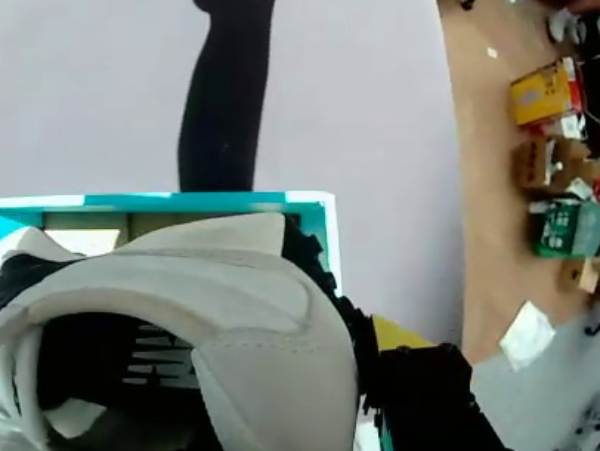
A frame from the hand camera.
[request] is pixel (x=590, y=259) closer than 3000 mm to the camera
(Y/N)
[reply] Y
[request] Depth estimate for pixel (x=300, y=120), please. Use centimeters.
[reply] 37.5 cm or so.
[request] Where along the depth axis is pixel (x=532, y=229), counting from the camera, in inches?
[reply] The depth is 51.7 in.
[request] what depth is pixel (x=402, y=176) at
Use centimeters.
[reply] I'd say 39.7 cm.
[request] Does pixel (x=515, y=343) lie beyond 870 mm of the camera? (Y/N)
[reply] Y
